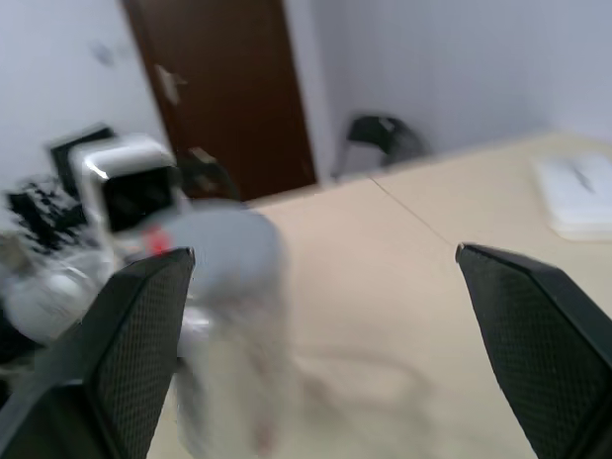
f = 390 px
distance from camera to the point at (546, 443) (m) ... 0.068
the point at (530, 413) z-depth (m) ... 0.072
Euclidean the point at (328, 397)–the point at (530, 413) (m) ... 0.242
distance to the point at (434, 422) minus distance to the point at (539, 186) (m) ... -0.282
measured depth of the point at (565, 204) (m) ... 0.444
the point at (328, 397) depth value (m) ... 0.294
